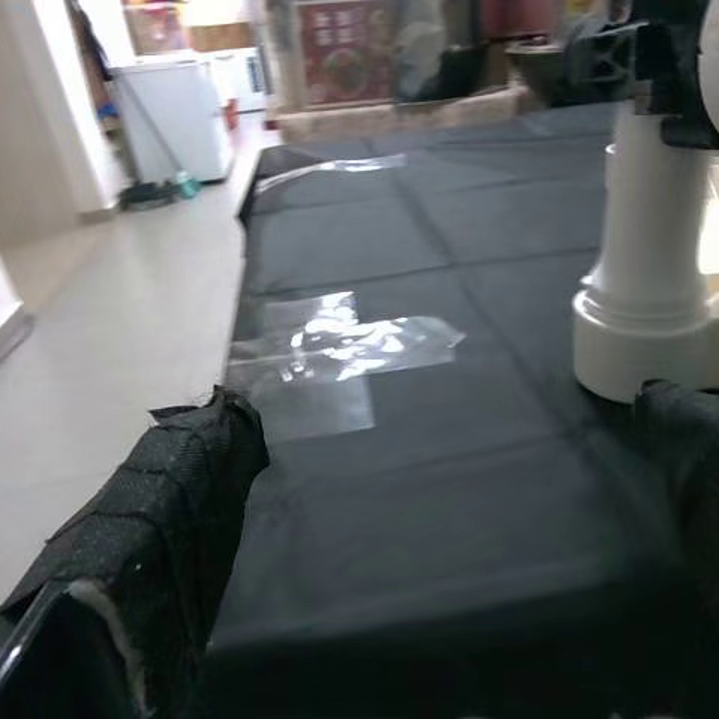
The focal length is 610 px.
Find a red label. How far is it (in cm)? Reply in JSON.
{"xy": [345, 33], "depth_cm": 116.4}
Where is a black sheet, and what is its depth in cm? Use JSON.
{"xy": [465, 557], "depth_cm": 19.9}
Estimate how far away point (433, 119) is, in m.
1.240
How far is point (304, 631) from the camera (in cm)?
18.0
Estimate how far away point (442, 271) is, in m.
0.412
